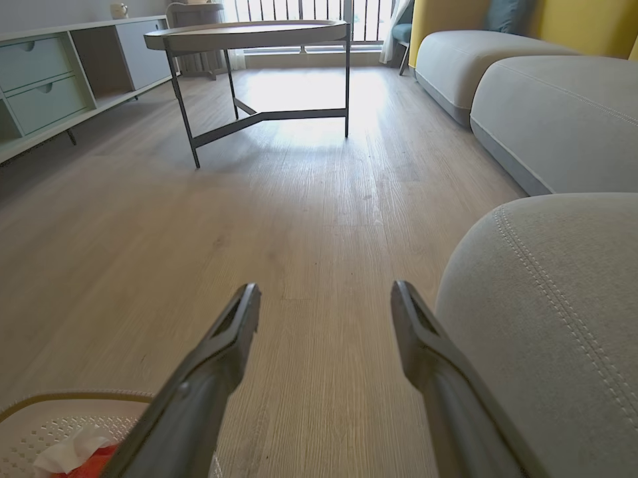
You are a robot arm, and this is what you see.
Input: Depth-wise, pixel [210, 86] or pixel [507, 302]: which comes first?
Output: Pixel [507, 302].
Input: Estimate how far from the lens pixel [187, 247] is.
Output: 905 millimetres.
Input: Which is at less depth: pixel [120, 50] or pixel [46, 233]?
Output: Pixel [46, 233].
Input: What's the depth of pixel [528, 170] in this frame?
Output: 932 millimetres.
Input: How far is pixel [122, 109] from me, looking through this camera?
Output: 2137 millimetres.
